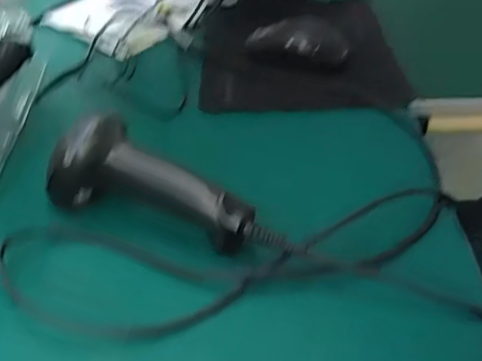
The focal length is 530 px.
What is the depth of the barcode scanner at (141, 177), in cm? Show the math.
Opposite edges: (50, 155), (255, 212)
Actual size ≈ 15.9 cm
Size in pixels = √((255 - 50)² + (212 - 155)²) = 213 px
Distance = focal length × actual size / size in pixels = 530 × 15.9 / 213 = 39.6 cm
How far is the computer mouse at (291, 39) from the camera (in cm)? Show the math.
Opposite edges: (248, 35), (351, 50)
Actual size ≈ 11.2 cm
Size in pixels = √((351 - 248)² + (50 - 35)²) = 104 px
Distance = focal length × actual size / size in pixels = 530 × 11.2 / 104 = 57.1 cm
